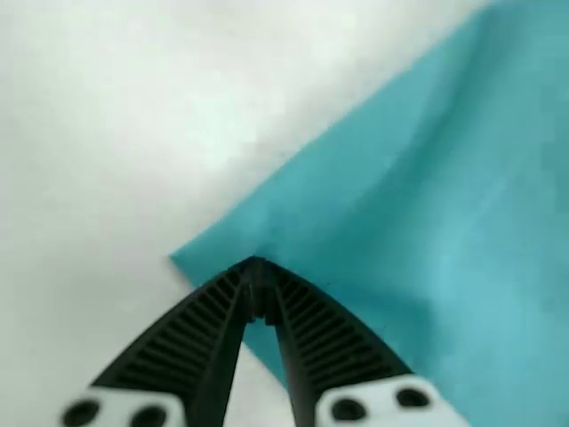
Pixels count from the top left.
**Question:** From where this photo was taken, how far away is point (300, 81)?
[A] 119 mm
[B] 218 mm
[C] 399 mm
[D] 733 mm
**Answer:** A

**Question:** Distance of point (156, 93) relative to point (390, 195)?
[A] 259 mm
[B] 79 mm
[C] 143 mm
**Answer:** B

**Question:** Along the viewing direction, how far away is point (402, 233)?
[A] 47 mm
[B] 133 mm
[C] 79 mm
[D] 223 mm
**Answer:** B

